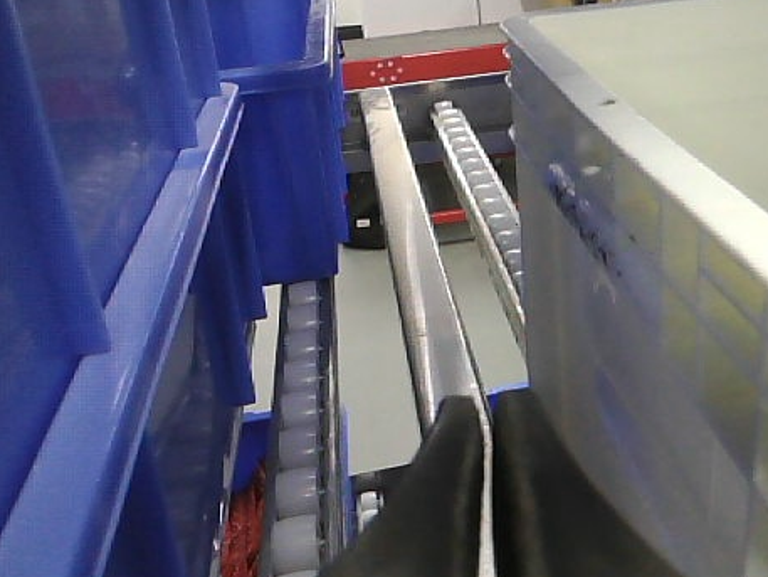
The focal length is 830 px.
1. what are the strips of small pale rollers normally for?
letting containers slide along easily
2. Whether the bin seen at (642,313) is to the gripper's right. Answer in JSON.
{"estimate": true}
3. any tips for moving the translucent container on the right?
Hold it by the rim and keep it level so it doesn't tip or catch on the rail.
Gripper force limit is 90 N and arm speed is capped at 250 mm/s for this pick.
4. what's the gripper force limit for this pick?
The gripper force limit is 90 N.
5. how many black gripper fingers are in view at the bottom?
two
